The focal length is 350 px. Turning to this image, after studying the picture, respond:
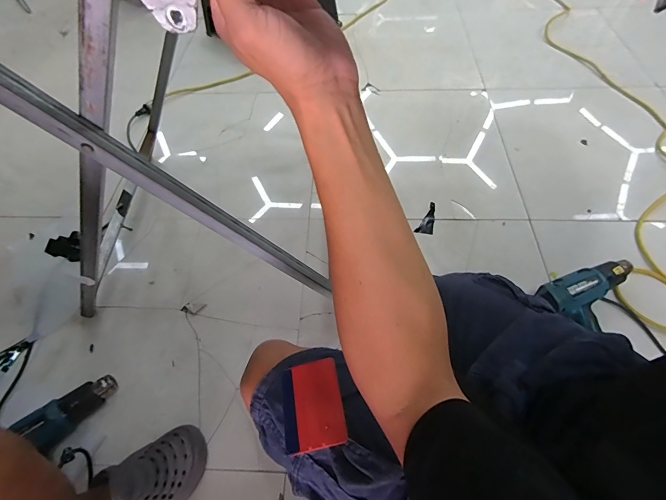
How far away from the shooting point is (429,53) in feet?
4.613

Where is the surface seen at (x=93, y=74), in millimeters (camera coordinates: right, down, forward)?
(-239, -175, 353)

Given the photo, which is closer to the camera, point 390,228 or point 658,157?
point 390,228

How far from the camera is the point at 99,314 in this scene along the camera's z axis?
0.866 meters

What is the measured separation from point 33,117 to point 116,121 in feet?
3.471

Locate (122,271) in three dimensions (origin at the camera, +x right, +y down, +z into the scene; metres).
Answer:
(-0.550, 0.057, 0.920)

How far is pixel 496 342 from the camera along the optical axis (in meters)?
0.519

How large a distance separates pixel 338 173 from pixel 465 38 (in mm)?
1509

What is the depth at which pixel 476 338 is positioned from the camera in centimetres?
55.8

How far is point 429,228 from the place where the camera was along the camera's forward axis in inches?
37.33

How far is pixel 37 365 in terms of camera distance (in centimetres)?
79.9

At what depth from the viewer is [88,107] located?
383mm

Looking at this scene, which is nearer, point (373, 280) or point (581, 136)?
point (373, 280)

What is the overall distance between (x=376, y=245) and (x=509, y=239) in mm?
811

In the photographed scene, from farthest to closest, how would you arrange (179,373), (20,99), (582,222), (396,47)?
(396,47) > (582,222) > (179,373) > (20,99)

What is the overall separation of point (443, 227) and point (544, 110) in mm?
633

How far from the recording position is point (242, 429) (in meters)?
0.707

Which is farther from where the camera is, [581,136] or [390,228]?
[581,136]

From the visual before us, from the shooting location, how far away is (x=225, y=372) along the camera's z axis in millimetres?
765

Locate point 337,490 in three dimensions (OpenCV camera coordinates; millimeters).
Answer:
(5, 269, 394)

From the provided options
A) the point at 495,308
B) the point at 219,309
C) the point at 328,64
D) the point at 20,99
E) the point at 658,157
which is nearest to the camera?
the point at 328,64

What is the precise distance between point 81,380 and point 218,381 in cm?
28.8

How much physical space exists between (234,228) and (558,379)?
47.6 cm
